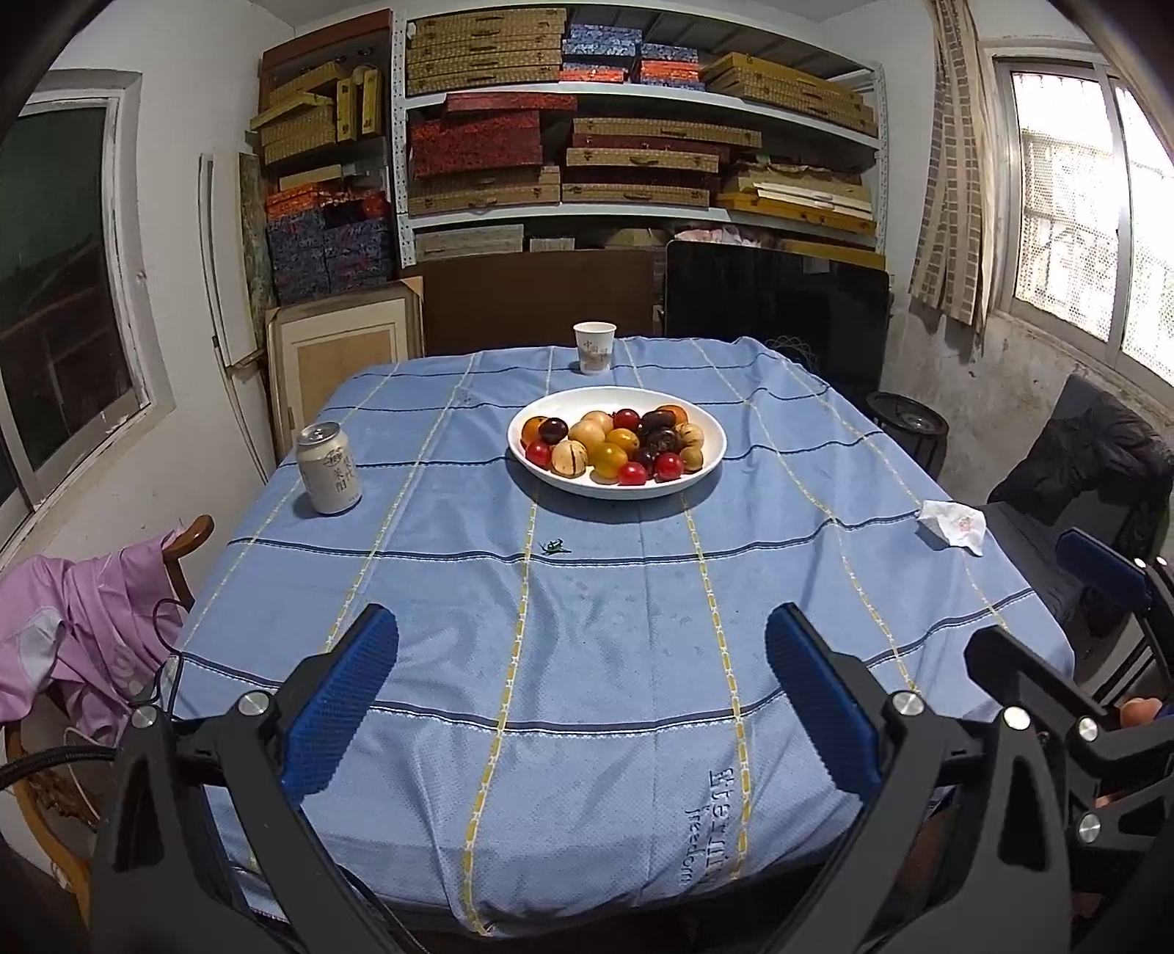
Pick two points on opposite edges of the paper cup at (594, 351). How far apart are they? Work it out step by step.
True size ≈ 9.3 cm
Endpoints: (594, 321), (594, 373)
Apparent size = 373 − 321 = 52 px
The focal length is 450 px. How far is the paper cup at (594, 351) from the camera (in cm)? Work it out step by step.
Distance = focal length × true size / apparent size = 450 × 9.3 / 52 = 80.5 cm
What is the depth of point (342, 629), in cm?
32.6
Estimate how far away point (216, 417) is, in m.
1.19
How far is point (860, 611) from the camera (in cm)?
32.6
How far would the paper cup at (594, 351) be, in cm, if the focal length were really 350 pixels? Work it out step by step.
Distance = focal length × true size / apparent size = 350 × 9.3 / 52 = 62.6 cm
